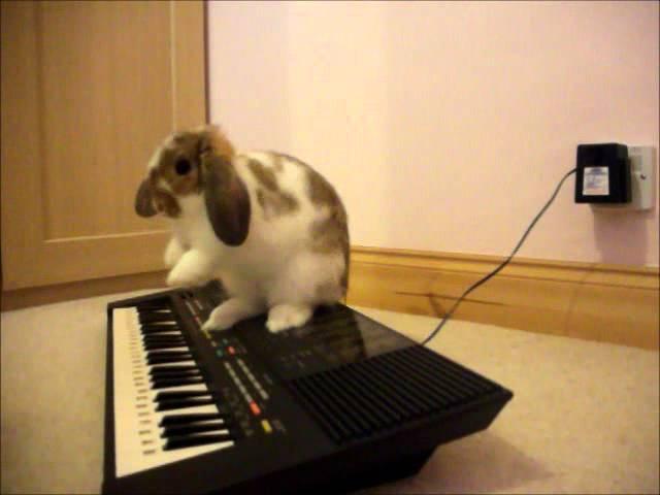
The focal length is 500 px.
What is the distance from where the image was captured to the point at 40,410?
1.69 feet

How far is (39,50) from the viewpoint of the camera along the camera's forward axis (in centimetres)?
63

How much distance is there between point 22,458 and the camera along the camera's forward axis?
51 cm

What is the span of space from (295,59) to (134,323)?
2.19 ft

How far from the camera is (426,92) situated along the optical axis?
994 millimetres

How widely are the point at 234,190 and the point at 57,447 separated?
317mm

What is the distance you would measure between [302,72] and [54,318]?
70 centimetres

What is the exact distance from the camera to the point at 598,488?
451 mm

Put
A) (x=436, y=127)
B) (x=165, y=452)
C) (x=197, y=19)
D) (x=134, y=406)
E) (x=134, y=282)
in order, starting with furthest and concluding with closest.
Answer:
(x=436, y=127) → (x=197, y=19) → (x=134, y=282) → (x=134, y=406) → (x=165, y=452)

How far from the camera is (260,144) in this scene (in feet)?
2.94

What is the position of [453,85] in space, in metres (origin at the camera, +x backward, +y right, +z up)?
(-0.96, 0.24, 0.31)

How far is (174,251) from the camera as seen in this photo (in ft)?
1.49

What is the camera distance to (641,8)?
75 cm

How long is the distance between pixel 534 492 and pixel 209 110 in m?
0.66

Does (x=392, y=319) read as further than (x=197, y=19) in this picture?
No

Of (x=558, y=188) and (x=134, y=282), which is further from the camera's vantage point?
(x=558, y=188)

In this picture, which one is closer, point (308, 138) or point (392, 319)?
point (392, 319)

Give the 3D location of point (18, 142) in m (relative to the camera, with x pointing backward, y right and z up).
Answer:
(-0.63, -0.39, 0.13)

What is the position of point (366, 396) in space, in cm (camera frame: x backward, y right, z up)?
(-39, 3, -12)

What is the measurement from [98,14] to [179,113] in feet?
0.54

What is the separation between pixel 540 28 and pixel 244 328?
2.44 feet

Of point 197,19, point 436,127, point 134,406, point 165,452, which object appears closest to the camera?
point 165,452

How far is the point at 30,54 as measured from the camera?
0.63m
